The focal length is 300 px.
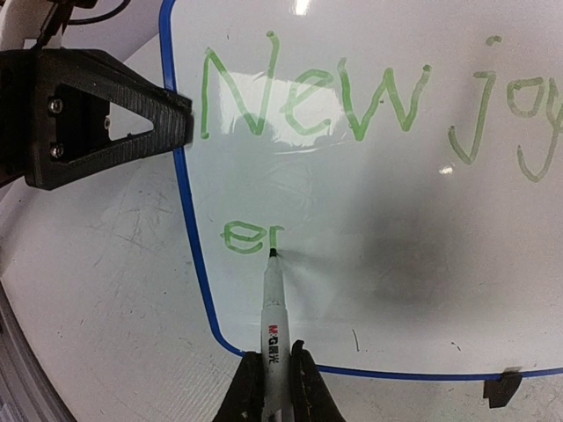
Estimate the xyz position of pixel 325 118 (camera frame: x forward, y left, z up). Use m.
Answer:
(0.105, -0.018, 0.035)

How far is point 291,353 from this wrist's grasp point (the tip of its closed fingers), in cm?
1.0

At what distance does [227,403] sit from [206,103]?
106 mm

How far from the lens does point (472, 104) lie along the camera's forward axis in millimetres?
86

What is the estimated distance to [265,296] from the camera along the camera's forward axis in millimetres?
114

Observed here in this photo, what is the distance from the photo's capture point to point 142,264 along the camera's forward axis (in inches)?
10.55

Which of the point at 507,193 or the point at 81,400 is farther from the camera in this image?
the point at 81,400

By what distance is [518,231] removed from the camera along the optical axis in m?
0.100

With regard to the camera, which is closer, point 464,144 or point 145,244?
point 464,144

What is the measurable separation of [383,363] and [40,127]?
21.5cm

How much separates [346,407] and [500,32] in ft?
0.727

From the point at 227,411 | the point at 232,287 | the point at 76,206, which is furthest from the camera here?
the point at 76,206

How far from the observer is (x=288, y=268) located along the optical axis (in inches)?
5.53

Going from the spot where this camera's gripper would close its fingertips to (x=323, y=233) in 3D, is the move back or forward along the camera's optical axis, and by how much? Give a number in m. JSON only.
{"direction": "forward", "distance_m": 0.033}

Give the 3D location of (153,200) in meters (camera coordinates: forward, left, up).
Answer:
(0.306, 0.129, 0.015)

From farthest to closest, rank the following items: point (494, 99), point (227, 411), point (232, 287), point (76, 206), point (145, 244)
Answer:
1. point (76, 206)
2. point (145, 244)
3. point (232, 287)
4. point (494, 99)
5. point (227, 411)

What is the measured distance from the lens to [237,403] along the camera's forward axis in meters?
0.063

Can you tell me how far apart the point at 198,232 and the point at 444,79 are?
12.6 cm

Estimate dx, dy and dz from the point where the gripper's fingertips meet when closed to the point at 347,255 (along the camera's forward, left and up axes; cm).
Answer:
(3.5, -2.9, 3.3)

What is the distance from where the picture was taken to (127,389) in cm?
20.8

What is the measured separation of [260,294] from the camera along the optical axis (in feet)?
0.502

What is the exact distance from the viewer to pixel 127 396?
20.5 cm

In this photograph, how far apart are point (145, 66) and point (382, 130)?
0.539 meters

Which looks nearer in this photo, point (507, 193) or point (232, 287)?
point (507, 193)

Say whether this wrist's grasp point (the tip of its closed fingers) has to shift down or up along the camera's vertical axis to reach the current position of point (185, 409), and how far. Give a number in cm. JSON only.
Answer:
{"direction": "down", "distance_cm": 9.9}

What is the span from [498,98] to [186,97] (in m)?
0.121

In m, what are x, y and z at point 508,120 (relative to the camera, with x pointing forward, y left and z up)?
(0.084, -0.086, 0.034)
